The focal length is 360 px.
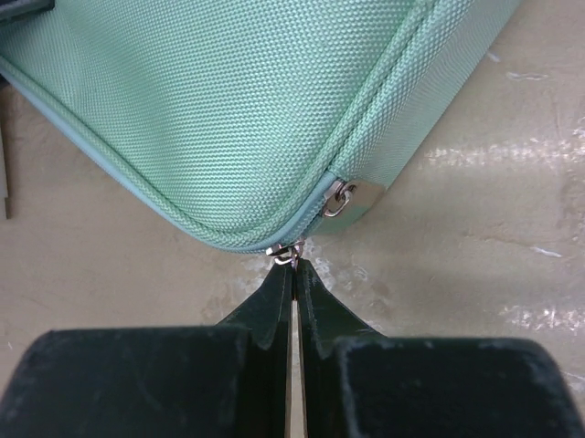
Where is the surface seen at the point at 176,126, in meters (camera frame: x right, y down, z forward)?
(-0.044, -0.036, 0.130)

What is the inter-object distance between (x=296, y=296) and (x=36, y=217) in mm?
295

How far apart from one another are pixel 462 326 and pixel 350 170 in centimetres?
12.2

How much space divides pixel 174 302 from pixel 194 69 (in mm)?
176

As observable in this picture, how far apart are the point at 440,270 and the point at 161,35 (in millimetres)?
167

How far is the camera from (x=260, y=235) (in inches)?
4.75

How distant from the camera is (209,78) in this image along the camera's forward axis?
12.3 cm

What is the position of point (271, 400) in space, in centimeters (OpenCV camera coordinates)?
(-0.5, 2.8, 5.7)

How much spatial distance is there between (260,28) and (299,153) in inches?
1.70

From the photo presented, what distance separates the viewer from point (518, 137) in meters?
0.173

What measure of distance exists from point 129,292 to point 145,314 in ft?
0.070

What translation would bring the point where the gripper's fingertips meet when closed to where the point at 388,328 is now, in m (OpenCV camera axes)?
(0.051, 0.040, 0.051)

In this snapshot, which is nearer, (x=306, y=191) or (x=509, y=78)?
(x=306, y=191)

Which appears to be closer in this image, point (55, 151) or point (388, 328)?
point (388, 328)

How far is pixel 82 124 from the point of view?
5.83 inches

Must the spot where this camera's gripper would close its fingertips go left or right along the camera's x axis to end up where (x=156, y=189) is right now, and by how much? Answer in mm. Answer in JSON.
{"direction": "left", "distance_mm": 53}

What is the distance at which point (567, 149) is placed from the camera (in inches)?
6.54

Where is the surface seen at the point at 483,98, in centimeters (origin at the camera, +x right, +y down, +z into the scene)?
(9.2, -6.3, 17.7)

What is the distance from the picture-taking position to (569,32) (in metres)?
0.163

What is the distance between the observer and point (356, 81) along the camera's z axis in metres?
0.111

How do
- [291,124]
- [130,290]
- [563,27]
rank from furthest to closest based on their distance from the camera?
[130,290] → [563,27] → [291,124]

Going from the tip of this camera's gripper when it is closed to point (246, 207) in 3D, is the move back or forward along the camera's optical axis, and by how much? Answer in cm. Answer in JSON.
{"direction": "back", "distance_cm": 2.9}

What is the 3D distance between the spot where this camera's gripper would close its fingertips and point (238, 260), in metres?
0.092

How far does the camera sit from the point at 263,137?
118mm

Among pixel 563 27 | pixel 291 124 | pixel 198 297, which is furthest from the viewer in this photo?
pixel 198 297

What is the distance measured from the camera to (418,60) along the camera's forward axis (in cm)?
10.8

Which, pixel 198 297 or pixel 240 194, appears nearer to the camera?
pixel 240 194
